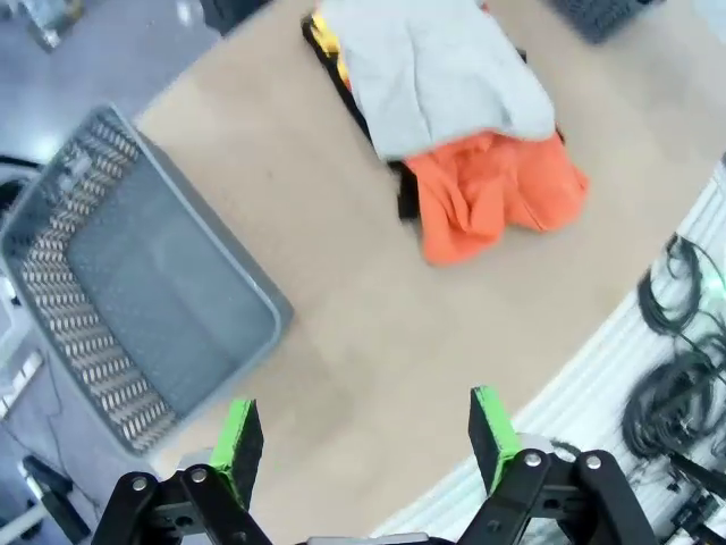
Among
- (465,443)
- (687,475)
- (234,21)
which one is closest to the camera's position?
(465,443)

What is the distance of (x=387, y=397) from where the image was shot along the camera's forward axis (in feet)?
1.50

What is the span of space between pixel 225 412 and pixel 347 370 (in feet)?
0.52

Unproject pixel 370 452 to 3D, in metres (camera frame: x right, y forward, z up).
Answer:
(0.009, 0.457, -0.212)

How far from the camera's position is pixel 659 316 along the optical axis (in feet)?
1.93

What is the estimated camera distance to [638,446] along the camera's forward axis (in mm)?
571

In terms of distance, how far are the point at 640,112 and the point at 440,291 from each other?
1.310 feet

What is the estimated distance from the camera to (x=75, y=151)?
351mm

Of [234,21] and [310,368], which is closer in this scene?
[310,368]

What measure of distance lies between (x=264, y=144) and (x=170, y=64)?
1.29m

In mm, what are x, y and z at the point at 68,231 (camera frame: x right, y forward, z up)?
(-383, 436, 56)

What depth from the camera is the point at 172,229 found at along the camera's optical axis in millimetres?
457

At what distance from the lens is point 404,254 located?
1.509ft

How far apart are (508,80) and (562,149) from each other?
4.77 inches

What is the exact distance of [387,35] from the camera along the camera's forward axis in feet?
1.12

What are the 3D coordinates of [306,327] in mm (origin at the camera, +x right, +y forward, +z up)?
(-63, 459, -61)

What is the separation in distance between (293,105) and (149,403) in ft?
1.30

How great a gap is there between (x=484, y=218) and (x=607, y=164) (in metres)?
0.22

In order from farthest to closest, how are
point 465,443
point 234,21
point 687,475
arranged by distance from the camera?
point 234,21 → point 687,475 → point 465,443

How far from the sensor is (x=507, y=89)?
34.4 cm

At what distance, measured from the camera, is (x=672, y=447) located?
1.808 feet

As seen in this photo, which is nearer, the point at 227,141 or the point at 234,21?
the point at 227,141

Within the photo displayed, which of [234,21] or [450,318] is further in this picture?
[234,21]
